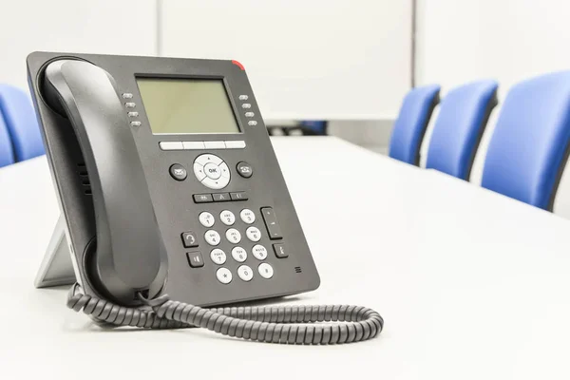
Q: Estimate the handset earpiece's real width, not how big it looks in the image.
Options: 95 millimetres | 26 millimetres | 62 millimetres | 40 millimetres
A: 40 millimetres
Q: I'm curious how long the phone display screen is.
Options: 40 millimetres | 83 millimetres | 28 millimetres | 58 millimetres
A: 83 millimetres
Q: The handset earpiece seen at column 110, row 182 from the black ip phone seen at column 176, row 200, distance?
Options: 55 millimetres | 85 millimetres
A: 85 millimetres
